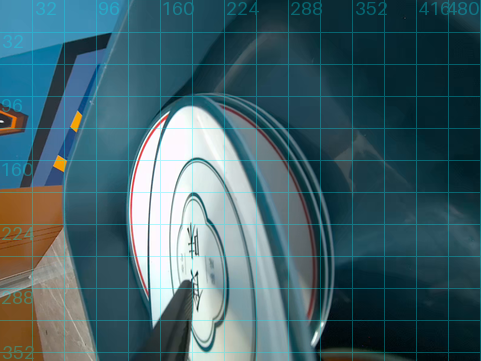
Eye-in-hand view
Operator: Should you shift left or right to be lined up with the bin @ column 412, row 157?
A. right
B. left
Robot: A
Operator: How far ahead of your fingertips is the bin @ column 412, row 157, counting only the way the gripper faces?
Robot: 23 millimetres
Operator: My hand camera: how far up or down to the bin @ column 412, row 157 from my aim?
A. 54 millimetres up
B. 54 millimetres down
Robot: A
